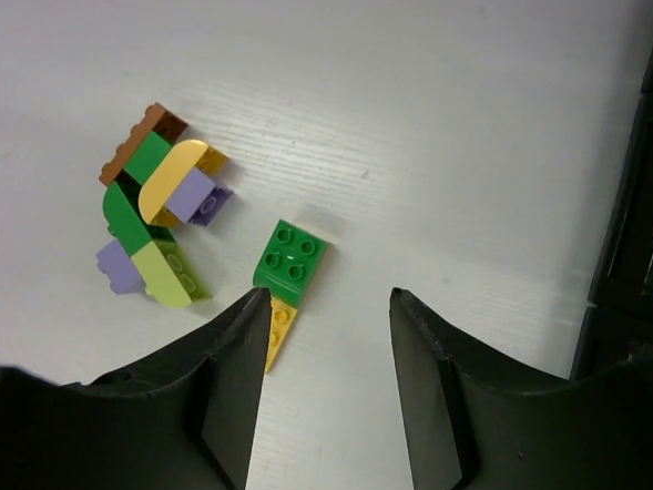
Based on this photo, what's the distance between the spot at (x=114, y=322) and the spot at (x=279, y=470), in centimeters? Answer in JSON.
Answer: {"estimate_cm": 15.2}
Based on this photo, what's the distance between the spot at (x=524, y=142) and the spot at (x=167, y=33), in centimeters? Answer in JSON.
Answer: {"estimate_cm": 25.7}
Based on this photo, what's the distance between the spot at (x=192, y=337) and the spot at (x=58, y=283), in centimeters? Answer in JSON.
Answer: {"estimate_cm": 27.0}
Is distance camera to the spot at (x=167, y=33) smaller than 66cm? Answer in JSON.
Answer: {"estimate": true}
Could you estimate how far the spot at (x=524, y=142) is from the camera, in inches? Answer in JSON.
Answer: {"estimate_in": 10.6}
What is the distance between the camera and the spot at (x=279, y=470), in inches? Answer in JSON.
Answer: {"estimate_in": 11.2}
